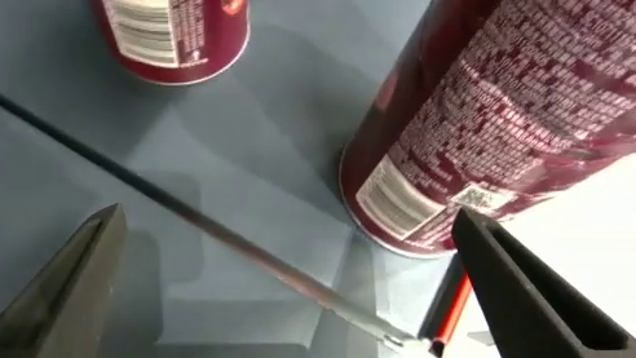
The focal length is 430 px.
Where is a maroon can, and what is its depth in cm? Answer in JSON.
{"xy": [176, 38], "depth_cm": 16.9}
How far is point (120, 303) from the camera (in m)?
0.16
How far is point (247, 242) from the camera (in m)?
0.17
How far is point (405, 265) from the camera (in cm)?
17.6
